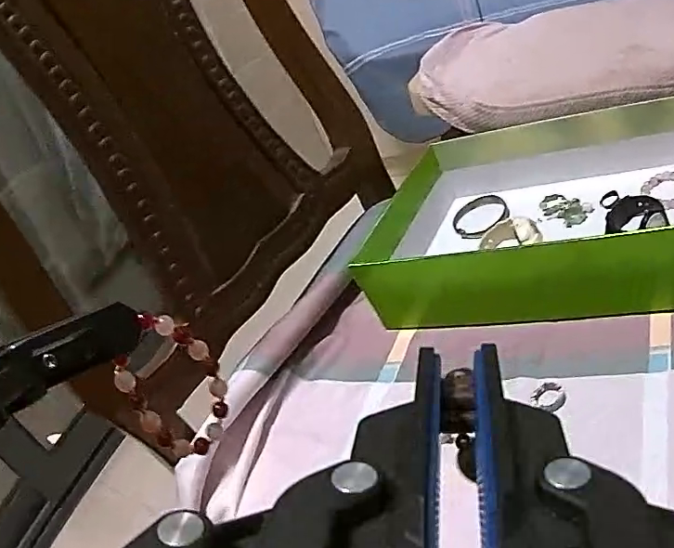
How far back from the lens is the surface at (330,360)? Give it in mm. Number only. 496
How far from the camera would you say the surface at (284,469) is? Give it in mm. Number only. 415
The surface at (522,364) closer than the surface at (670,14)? yes
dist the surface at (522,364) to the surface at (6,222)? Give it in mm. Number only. 378
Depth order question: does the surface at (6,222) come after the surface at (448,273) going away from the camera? no
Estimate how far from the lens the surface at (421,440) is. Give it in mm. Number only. 93
